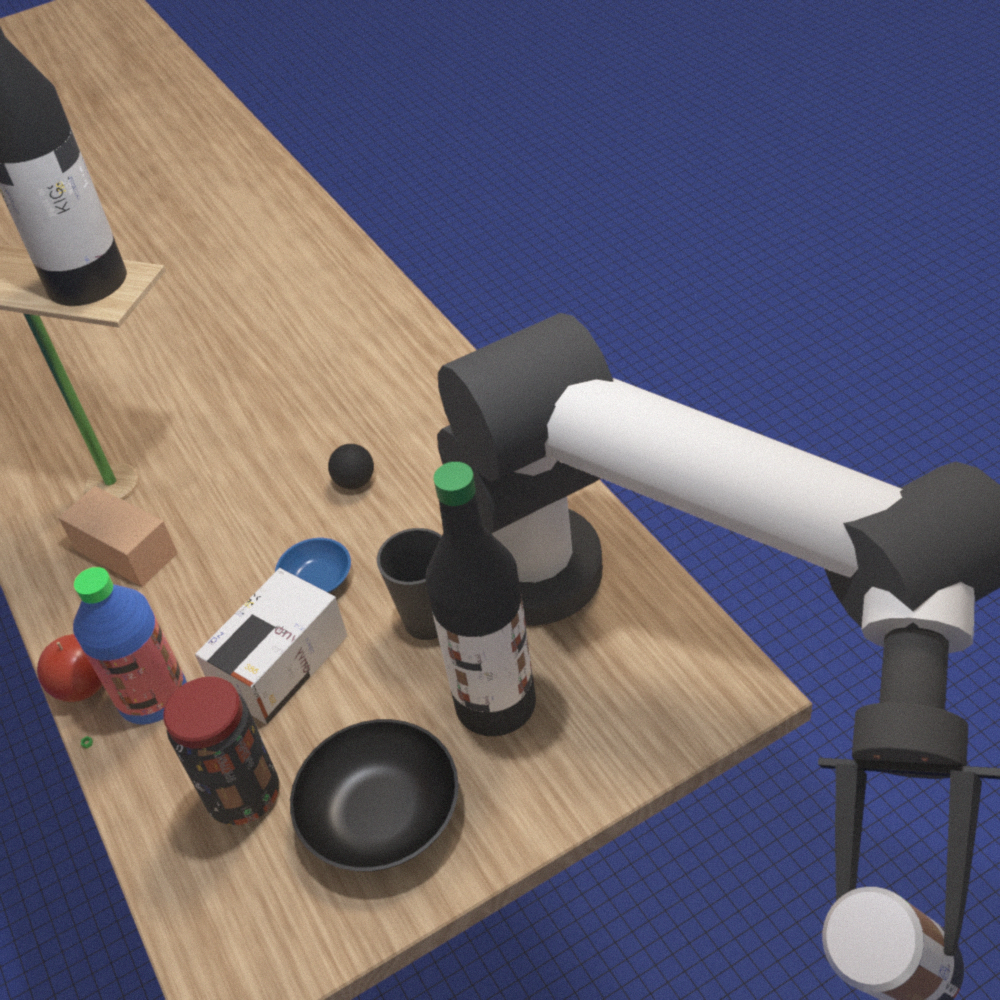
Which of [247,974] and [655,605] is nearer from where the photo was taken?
[247,974]

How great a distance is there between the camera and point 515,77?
333.6 cm

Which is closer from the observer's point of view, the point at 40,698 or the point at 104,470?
the point at 104,470

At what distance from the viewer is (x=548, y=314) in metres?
2.637

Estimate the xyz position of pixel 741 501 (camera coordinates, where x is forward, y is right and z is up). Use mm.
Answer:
(974, 188, -1)

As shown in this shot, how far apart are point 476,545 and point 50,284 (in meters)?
0.482

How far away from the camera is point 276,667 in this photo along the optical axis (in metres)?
1.145

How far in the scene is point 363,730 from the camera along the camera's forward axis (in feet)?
3.675

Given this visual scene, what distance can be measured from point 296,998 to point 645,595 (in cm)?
48.9

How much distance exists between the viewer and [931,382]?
2.378 metres

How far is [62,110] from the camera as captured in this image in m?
1.054

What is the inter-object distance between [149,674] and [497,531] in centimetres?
34.4

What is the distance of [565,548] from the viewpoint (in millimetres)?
1200

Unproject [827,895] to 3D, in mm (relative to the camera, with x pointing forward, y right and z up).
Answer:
(1713, 449, -542)

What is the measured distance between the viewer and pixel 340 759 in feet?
3.662

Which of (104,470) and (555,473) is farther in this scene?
(104,470)

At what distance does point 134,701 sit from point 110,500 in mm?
258

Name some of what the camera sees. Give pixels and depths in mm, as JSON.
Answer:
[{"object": "ball", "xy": [350, 466], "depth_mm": 1332}, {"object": "bottle", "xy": [478, 613], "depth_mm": 1002}]
